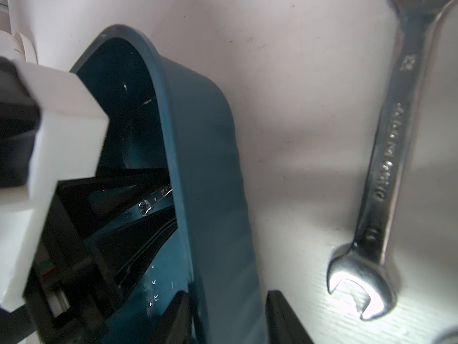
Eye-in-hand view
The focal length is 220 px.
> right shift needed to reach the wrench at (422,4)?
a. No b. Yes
b.
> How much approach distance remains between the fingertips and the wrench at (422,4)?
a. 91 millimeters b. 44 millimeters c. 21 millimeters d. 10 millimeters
b.
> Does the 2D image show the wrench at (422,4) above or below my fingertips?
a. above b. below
a.
